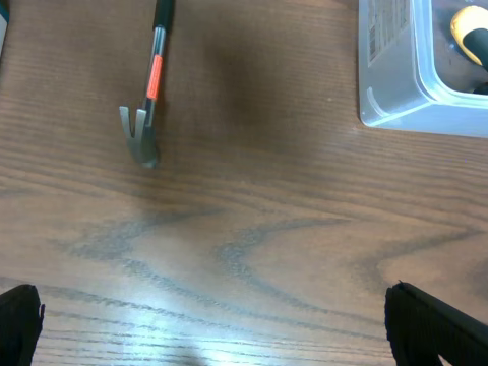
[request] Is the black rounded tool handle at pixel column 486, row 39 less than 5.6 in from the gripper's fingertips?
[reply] No.
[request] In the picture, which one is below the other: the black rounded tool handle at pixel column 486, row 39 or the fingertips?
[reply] The fingertips.
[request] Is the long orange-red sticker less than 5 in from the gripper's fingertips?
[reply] No.
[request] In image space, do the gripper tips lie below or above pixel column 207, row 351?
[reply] Above.
